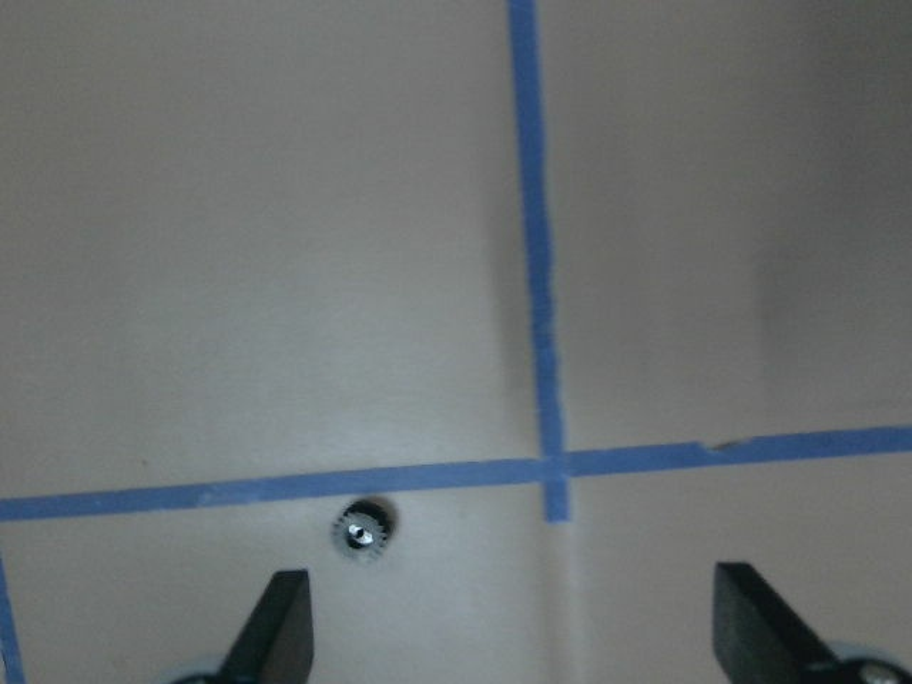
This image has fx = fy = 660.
Q: If the gripper moves 5 cm in the direction it points, is it still short of the gear located at (362, 530), or not?
A: yes
Q: Please report the left/right offset of the gear located at (362, 530) from the gripper. Answer in cm.
A: left: 5.0
